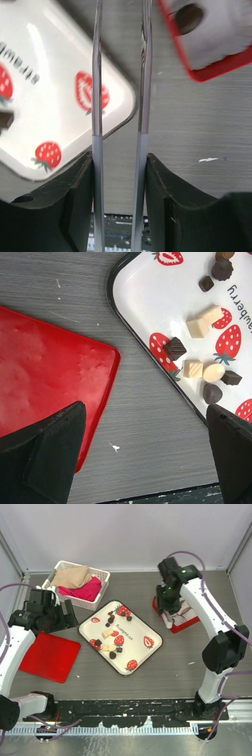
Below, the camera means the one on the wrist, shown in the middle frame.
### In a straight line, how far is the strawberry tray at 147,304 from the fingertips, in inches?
approximately 8.0 in

